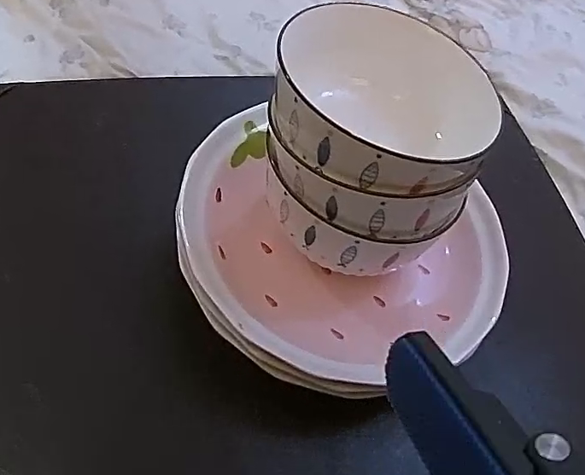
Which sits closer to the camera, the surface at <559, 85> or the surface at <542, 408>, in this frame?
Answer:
When the surface at <559, 85> and the surface at <542, 408> are compared by distance to the camera, the closer is the surface at <542, 408>.
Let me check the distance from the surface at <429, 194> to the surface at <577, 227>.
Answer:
The 3D distance between the surface at <429, 194> and the surface at <577, 227> comes to 258 mm.
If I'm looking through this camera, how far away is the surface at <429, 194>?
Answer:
Looking through the camera, the surface at <429, 194> is about 222 mm away.
